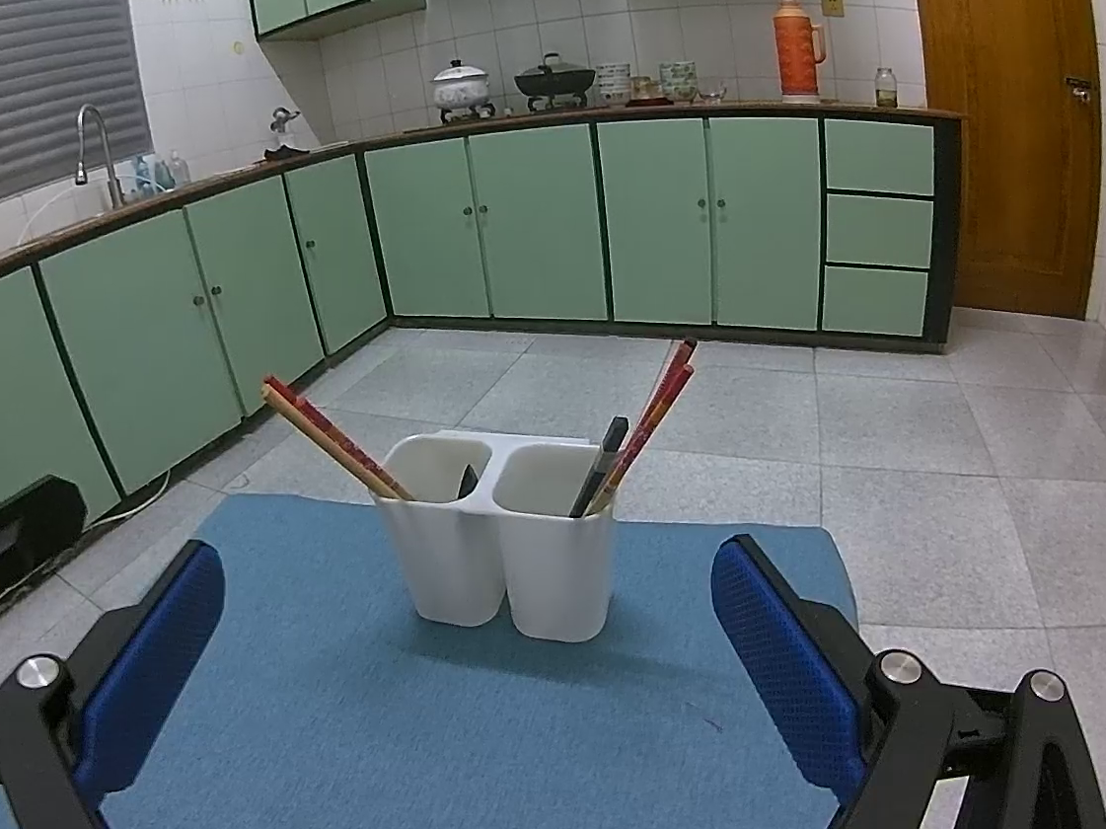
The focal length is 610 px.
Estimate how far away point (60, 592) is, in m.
1.195
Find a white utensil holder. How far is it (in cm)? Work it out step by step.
Location: (485, 544)
Edges: (387, 528), (611, 542)
Size in pixels = √((611 − 387)² + (542 − 528)²) = 224 px
Real size ≈ 13.9 cm
Depth = focal length × real size / size in pixels = 610 × 13.9 / 224 = 37.9 cm
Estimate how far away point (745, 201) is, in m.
1.703
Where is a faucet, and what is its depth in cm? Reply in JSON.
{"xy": [80, 179], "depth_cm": 147.6}
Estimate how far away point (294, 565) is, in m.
0.493
